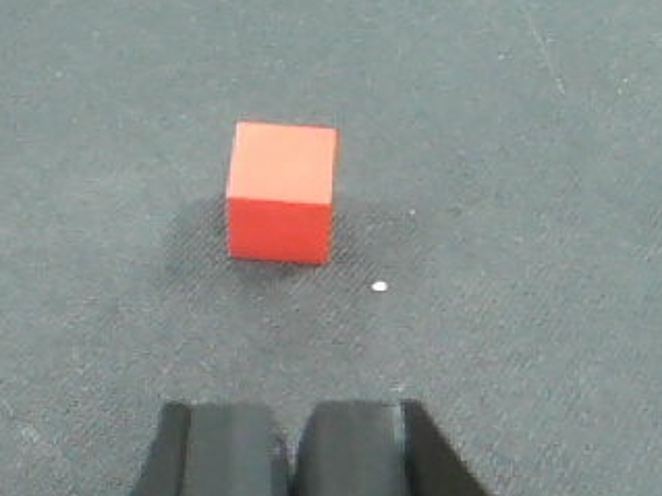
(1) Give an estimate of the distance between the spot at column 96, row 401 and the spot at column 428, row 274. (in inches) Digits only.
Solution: 4.6
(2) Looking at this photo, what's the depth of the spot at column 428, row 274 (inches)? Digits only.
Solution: 13.8
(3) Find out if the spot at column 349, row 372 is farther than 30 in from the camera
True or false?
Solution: False
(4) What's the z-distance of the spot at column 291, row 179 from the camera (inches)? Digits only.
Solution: 13.0
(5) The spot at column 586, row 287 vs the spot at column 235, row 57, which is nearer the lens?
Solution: spot at column 586, row 287
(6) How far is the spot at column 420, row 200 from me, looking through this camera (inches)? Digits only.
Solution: 14.6
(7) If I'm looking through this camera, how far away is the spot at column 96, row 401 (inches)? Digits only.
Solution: 12.4
